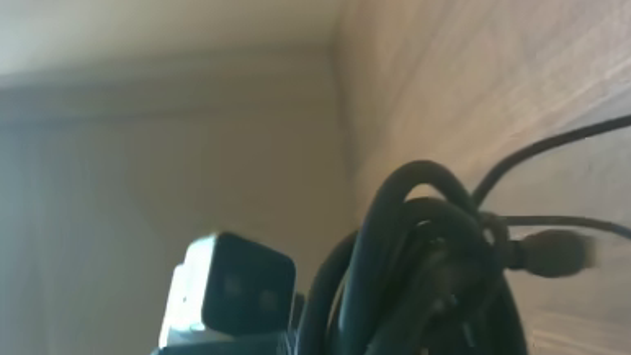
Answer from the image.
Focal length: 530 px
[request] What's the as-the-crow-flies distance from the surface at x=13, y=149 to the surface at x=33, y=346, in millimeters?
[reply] 370 millimeters
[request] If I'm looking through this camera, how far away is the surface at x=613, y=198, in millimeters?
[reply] 292 millimeters
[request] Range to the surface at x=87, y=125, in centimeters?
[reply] 101.4 centimeters
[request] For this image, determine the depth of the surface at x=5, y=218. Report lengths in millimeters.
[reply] 989 millimeters
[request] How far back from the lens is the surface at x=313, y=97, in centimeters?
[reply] 102.5 centimeters
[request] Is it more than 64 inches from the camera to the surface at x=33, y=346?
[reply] nope
